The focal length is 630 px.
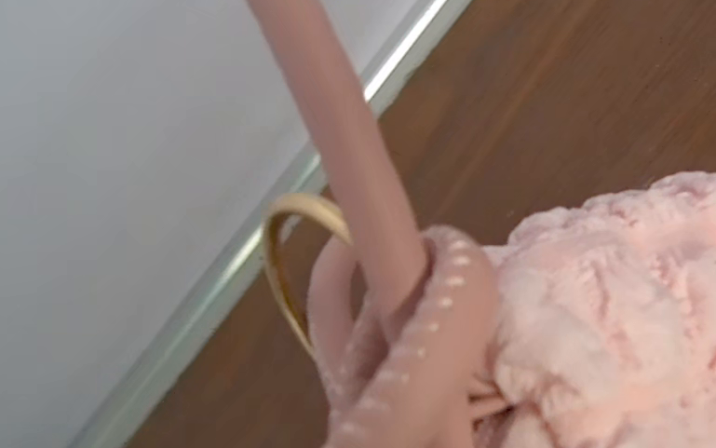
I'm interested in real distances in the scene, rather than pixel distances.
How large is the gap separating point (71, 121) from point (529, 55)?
0.777 ft

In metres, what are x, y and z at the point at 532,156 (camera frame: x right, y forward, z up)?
(0.092, 0.314, 0.032)

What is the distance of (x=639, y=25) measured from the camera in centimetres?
30.6

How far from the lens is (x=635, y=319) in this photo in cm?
8.0

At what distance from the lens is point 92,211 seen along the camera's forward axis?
384 mm

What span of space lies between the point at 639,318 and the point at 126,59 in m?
0.32

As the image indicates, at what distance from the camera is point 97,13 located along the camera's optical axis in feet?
1.07

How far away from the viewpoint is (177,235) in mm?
406

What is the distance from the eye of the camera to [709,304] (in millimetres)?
86

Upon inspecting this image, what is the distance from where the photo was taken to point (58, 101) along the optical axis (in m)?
0.34

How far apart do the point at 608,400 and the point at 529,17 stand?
308 millimetres

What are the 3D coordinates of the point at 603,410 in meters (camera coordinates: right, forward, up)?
(0.032, 0.076, -0.023)

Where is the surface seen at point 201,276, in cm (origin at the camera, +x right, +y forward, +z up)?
(-9.1, 41.1, -3.2)

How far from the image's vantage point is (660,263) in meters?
0.09

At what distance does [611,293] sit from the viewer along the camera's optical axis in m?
0.08
